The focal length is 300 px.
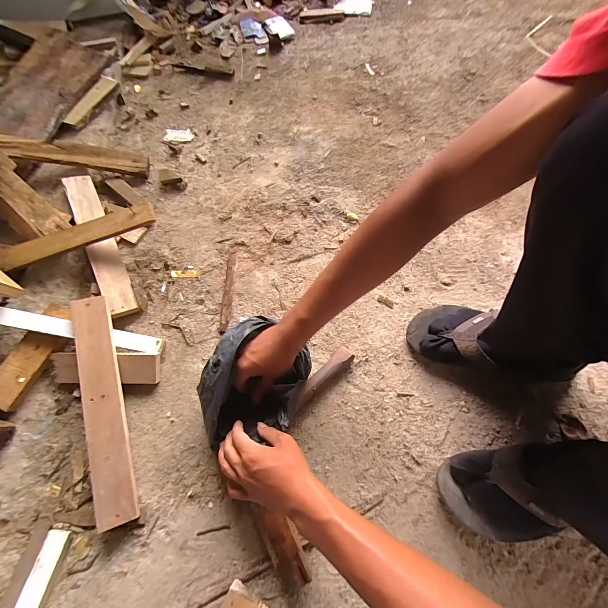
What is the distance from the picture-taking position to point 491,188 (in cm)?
27.6

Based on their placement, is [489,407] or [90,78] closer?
[489,407]

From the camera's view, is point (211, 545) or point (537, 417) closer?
point (211, 545)

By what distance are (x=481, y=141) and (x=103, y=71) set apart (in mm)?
984

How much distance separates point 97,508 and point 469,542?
527mm

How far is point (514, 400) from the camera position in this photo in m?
0.500

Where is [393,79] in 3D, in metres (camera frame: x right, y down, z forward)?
(0.247, -0.618, 0.825)

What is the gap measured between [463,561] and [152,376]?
0.545m

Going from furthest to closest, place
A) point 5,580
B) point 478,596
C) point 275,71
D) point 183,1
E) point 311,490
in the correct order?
1. point 183,1
2. point 275,71
3. point 5,580
4. point 311,490
5. point 478,596

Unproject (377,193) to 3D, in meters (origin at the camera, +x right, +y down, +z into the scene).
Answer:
(0.164, -0.248, 0.675)

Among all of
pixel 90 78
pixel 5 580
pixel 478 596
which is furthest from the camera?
pixel 90 78

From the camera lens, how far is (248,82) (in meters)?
0.836

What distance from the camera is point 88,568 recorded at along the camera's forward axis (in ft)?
1.387

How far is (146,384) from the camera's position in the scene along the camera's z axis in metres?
0.520

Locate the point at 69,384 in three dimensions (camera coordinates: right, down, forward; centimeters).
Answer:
(-39.7, 13.6, 50.9)

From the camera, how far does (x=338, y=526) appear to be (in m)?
0.301

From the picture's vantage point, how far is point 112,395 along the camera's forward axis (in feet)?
1.559

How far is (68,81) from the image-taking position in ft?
2.377

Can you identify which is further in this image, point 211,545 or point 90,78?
point 90,78

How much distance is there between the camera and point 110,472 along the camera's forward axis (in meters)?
0.439

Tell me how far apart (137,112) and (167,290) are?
540 millimetres

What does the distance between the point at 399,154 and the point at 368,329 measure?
0.457 meters

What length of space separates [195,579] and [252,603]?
100mm
